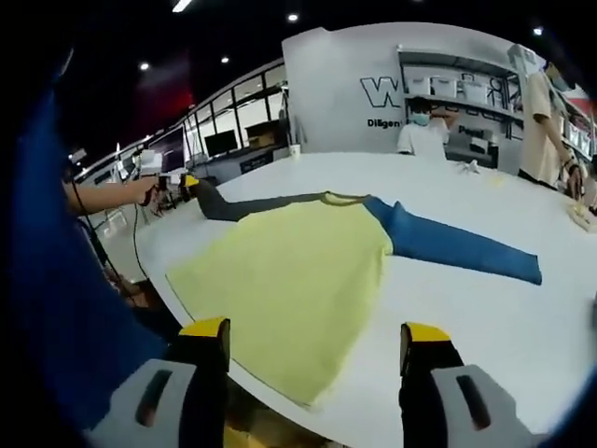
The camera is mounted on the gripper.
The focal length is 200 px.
**Determine whether the flat shirt seen at (289, 270) is located at a distance greater than 20 centimeters from the camera.**
yes

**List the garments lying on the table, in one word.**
Shirt

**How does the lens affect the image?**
Fisheye distortion with dark corners

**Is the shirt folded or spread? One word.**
Spread

